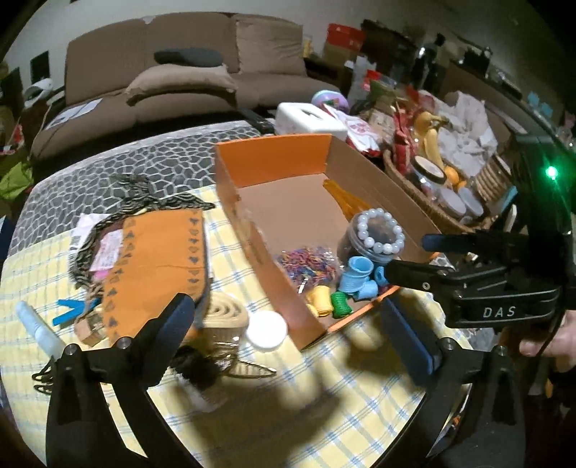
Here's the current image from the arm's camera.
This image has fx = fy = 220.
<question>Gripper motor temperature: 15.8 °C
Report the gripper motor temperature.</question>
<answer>The gripper motor temperature is 15.8 °C.</answer>
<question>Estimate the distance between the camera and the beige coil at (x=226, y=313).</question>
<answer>8.0 in.</answer>
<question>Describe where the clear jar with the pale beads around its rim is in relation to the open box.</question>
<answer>The clear jar is inside the open box.</answer>
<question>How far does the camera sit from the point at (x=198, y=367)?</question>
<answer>6.4 in.</answer>
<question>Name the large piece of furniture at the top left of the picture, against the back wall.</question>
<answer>A brown sofa</answer>
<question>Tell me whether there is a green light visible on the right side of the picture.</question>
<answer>Yes, there is</answer>
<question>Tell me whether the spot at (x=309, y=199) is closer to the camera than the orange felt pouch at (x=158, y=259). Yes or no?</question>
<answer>No.</answer>
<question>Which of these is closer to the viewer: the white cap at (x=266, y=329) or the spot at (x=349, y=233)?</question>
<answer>The white cap at (x=266, y=329).</answer>
